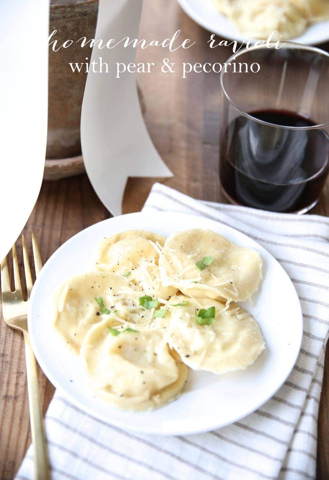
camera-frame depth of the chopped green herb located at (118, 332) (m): 0.53
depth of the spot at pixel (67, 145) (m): 0.73
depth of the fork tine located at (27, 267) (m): 0.64
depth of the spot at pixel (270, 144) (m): 0.66
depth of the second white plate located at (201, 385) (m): 0.53
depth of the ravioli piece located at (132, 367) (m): 0.52
